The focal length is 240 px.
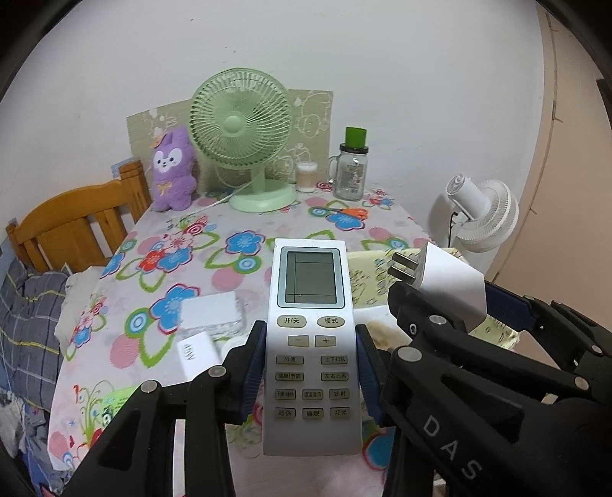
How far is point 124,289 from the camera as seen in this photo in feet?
1.06

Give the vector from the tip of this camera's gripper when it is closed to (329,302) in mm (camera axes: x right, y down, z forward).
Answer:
(11, -16, -10)

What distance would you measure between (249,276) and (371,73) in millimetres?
643

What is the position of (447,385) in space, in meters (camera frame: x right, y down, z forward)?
(0.037, 0.031, 0.049)

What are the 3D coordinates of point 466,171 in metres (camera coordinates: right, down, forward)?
(0.635, -0.387, 0.736)

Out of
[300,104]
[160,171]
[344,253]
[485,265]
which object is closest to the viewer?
[344,253]

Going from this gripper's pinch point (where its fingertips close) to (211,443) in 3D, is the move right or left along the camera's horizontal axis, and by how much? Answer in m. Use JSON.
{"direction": "left", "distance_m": 0.025}

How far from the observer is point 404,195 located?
77.5cm

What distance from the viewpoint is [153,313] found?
294 millimetres

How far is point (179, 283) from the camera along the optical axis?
34.5 cm

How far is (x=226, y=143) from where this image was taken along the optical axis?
1.270 feet

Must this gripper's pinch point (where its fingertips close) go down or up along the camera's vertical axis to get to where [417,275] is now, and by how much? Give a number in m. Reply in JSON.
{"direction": "up", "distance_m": 0.031}

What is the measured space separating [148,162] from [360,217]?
62.7 cm

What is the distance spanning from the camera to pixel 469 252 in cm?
106.6

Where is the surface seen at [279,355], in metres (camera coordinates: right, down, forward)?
(-0.013, 0.041, 0.104)

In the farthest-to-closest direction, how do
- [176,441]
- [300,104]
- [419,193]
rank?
[419,193] → [300,104] → [176,441]

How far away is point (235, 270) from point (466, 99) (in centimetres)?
93.3

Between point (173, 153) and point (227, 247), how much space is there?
32.8 cm

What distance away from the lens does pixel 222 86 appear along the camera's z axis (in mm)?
316

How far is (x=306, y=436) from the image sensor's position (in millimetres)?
86

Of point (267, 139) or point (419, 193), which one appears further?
point (419, 193)

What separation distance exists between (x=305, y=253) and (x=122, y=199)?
0.73 metres

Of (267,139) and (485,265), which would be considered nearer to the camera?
(267,139)

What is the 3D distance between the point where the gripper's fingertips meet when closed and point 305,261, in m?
0.04

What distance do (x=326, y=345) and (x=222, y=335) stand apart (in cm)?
21.0

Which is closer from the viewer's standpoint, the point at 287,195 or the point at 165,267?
the point at 165,267

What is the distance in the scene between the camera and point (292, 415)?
0.298 ft
